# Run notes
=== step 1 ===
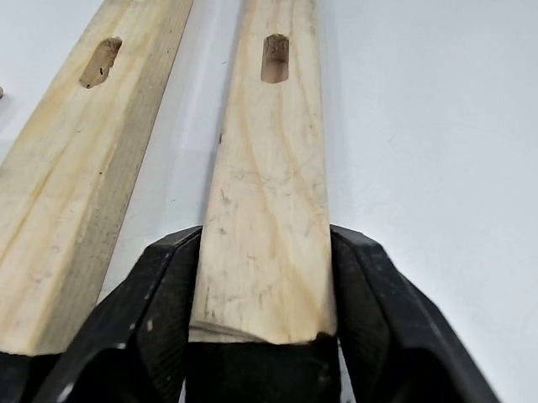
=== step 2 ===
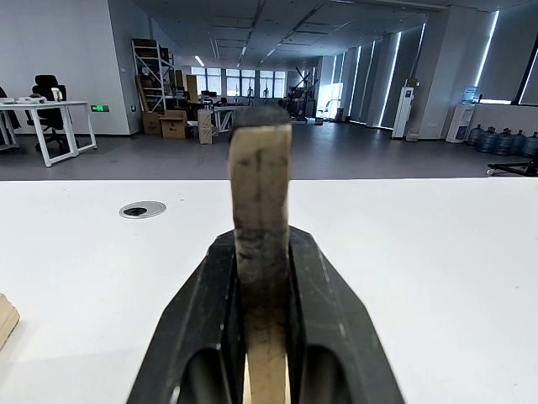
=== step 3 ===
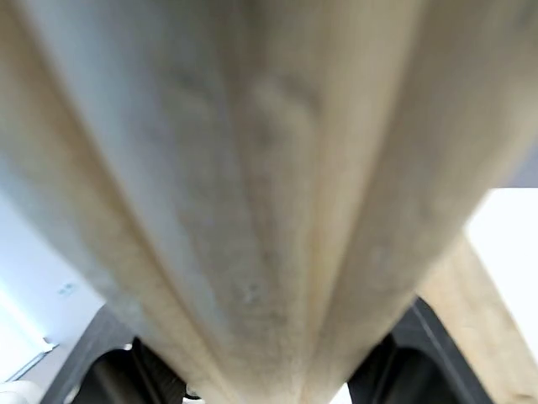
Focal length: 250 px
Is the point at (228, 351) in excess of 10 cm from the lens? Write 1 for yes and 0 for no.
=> 0
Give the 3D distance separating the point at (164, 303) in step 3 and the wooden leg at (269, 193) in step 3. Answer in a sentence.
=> The straight-line distance between the point at (164, 303) in step 3 and the wooden leg at (269, 193) in step 3 is 2.9 cm.
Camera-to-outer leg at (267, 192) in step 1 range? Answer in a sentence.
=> Relative to the camera, the outer leg at (267, 192) in step 1 sits at a depth of 8.2 cm.
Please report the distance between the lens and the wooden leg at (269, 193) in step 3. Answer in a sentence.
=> The depth of the wooden leg at (269, 193) in step 3 is 3.9 cm.
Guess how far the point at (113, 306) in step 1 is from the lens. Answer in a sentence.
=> Seen from the camera, the point at (113, 306) in step 1 lies at a depth of 5.8 cm.
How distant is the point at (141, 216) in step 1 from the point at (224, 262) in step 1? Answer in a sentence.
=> The point at (224, 262) in step 1 and the point at (141, 216) in step 1 are 4.8 cm apart.
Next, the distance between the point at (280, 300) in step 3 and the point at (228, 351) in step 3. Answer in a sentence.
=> A string stretched from the point at (280, 300) in step 3 to the point at (228, 351) in step 3 would measure 2.0 cm.
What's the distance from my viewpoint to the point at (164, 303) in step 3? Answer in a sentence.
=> Seen from the camera, the point at (164, 303) in step 3 lies at a depth of 4.8 cm.
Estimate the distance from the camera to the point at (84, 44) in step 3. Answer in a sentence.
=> Seen from the camera, the point at (84, 44) in step 3 lies at a depth of 3.2 cm.
